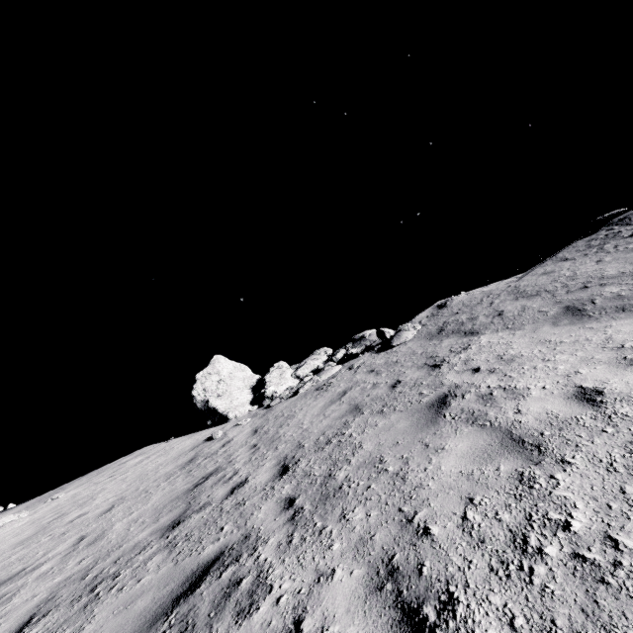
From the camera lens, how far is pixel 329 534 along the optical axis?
137 inches

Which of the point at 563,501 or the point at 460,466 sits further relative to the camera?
the point at 460,466

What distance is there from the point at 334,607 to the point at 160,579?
9.40 ft

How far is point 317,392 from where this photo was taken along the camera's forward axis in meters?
10.8

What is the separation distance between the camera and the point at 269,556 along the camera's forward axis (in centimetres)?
356

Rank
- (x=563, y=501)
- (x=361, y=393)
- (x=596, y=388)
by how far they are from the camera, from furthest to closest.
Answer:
1. (x=361, y=393)
2. (x=596, y=388)
3. (x=563, y=501)

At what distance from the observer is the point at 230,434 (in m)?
11.0

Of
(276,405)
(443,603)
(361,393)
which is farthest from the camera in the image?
(276,405)

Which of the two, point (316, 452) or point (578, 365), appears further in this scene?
point (316, 452)

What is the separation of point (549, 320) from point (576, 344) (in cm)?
193

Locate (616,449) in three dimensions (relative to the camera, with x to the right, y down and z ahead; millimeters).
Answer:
(2679, 1187, 2824)

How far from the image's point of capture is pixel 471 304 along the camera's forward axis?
11.8 metres

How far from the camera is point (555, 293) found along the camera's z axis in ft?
27.5

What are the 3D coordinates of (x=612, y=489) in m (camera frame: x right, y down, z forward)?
(2.31, 1.34, 2.46)

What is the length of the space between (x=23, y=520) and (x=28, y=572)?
16.9 ft

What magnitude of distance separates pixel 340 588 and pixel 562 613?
1603mm

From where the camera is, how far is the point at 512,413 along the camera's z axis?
4086mm

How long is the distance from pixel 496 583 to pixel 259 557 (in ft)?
8.40

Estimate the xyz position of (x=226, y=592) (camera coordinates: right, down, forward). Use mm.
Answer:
(-935, 2856, 3270)

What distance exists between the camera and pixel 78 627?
3844 mm

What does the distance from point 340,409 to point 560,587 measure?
20.1ft

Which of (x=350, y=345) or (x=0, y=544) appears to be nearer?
(x=0, y=544)

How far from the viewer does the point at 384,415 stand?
609 centimetres
